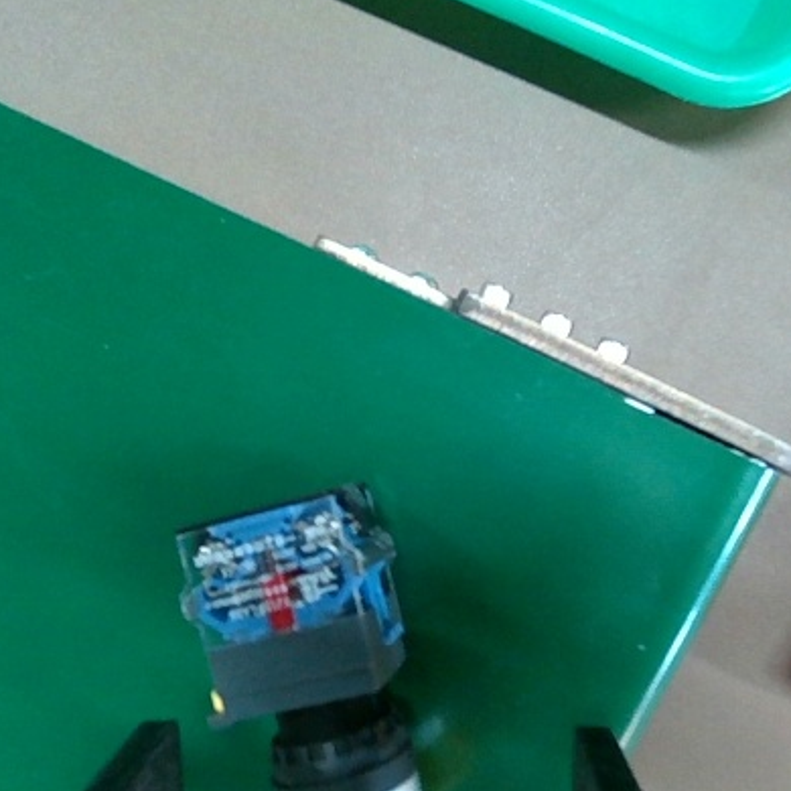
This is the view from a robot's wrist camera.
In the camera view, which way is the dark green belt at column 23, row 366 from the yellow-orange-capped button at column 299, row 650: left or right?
left
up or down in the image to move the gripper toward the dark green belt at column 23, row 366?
up
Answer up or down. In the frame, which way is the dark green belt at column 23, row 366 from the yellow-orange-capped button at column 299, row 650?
up
